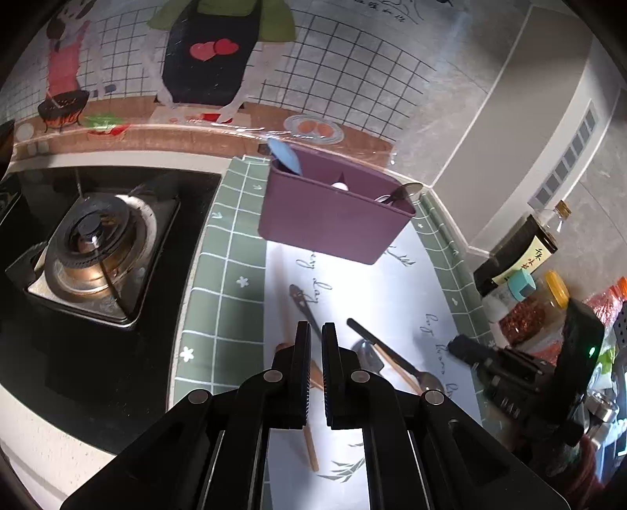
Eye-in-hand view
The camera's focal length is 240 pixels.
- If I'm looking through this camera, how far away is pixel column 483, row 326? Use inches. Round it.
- 13 inches
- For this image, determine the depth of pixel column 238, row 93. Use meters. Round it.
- 0.33 meters
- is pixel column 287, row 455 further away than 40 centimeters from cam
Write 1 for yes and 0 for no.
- 0
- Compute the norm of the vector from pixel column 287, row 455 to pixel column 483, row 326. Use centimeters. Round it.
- 37 centimeters
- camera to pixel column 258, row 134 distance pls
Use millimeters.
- 401 millimeters
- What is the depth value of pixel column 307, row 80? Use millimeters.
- 328 millimeters
